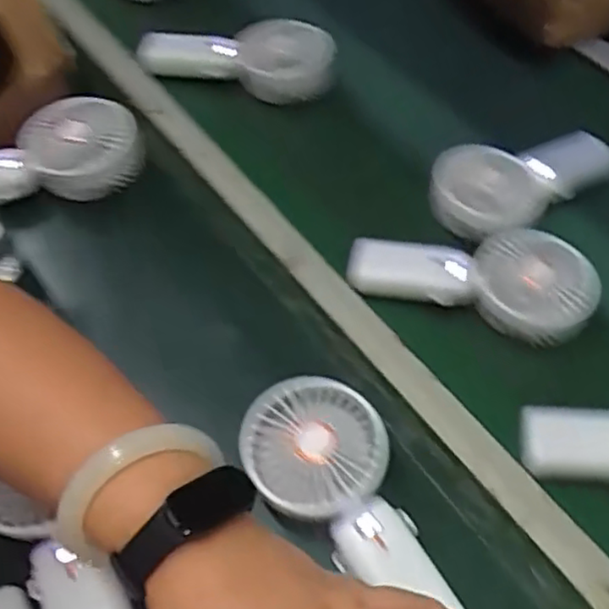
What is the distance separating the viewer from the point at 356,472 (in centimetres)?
40.6

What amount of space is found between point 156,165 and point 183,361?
19.4cm

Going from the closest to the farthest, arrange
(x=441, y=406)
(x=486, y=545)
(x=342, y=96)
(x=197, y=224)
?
(x=486, y=545), (x=441, y=406), (x=197, y=224), (x=342, y=96)

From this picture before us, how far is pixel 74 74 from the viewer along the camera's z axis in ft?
1.951

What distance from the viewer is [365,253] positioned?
532 millimetres

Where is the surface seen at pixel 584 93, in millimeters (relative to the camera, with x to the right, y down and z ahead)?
(279, -207, 660)

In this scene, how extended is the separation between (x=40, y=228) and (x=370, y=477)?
33.7 cm

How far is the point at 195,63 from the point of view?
0.678 metres

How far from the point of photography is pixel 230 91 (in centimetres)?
70.1

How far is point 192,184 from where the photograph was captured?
0.595 metres

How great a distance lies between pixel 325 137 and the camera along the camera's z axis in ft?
2.365

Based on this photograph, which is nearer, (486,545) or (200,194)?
(486,545)

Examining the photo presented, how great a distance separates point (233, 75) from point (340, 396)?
382 mm

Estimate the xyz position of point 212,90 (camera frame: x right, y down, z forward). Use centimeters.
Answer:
(-8.8, -21.2, 69.9)

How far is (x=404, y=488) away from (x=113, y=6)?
620mm

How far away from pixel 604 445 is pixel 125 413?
1.024ft

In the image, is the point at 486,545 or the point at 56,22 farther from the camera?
the point at 56,22

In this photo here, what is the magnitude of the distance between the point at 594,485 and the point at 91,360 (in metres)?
0.338

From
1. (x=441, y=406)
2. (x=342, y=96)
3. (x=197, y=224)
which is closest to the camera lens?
(x=441, y=406)

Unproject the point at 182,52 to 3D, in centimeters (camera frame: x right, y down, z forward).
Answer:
(-11.6, -24.3, 68.8)

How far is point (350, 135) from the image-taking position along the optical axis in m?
0.716

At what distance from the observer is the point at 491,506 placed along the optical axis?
1.415 feet

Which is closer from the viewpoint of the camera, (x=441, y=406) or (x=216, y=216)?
(x=441, y=406)
